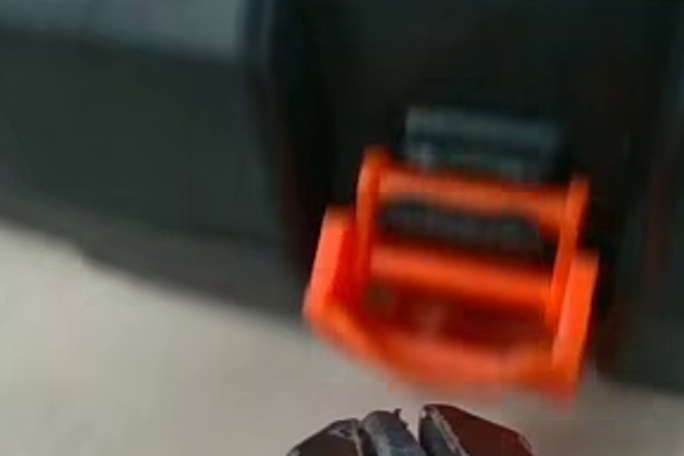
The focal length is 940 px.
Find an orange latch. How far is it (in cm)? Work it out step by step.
Position in the image: (454, 269)
Edges: (318, 254), (593, 294)
Span in the image = sqrt((593 - 318)^2 + (294 - 254)^2) = 278 px
Real span ≈ 2.7 cm
Depth = focal length * real span / span in the image = 940 * 2.7 / 278 = 9.1 cm
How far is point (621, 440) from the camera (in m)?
0.110
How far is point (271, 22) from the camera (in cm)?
8.4
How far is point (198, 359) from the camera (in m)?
0.132
